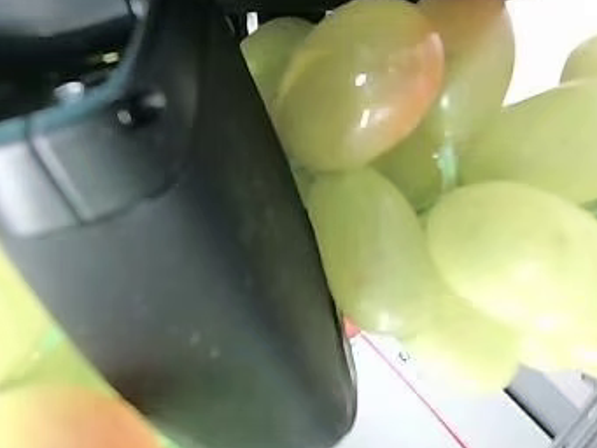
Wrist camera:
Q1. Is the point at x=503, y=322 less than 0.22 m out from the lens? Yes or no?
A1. yes

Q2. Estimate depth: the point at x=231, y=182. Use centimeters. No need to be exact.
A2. 7 cm

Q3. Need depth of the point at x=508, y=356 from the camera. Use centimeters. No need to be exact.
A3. 9 cm

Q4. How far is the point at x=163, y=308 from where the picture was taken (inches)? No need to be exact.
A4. 3 in

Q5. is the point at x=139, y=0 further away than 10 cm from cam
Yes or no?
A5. no

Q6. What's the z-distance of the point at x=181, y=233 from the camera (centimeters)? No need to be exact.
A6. 6 cm

